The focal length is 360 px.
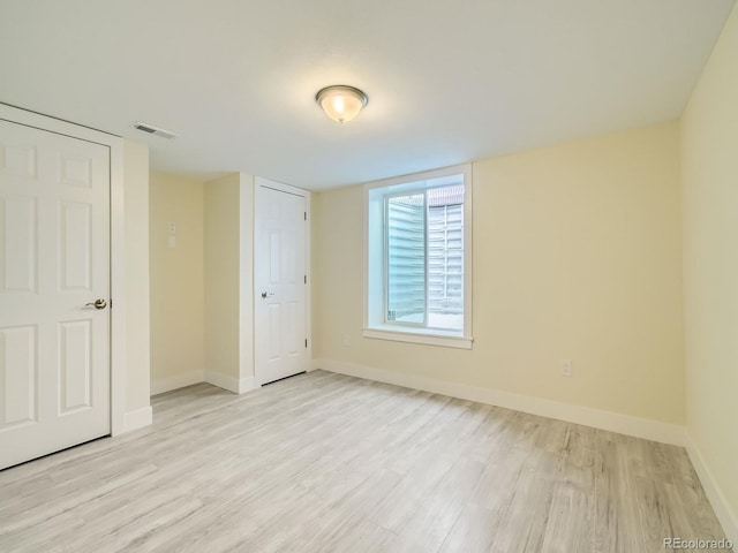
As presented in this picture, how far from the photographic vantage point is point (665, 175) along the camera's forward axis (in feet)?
7.91

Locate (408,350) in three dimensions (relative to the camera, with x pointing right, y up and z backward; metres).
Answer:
(0.41, -0.77, -3.67)

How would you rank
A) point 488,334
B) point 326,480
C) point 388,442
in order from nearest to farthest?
1. point 326,480
2. point 388,442
3. point 488,334

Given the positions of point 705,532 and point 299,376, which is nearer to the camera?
point 705,532

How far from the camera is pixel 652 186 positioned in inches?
96.7

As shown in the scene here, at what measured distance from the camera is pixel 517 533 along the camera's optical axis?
1.58 metres

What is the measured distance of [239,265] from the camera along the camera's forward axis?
138 inches

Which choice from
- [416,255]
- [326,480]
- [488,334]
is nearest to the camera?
[326,480]

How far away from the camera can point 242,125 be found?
7.93 feet

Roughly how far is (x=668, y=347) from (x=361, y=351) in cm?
270

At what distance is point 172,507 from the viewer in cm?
176

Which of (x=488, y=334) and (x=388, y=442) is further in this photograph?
(x=488, y=334)

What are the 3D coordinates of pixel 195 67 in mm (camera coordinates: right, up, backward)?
(-858, 1035, -1758)

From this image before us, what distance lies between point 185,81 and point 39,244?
1426mm

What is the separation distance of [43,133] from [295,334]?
8.94 ft

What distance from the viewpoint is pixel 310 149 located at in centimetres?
288

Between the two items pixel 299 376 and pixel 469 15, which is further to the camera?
pixel 299 376

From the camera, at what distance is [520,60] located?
1708mm

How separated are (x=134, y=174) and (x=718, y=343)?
3.73 m

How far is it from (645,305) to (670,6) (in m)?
1.83

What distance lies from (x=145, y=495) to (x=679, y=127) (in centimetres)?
388

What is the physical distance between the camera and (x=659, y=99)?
209 centimetres

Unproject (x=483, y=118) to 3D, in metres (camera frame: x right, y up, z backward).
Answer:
(0.75, 1.04, -2.33)
